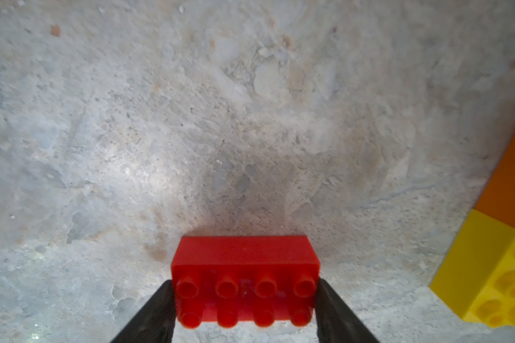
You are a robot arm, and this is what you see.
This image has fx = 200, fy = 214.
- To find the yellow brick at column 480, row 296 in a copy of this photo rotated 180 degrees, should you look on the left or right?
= left
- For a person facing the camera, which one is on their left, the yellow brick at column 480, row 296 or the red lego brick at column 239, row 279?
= the yellow brick
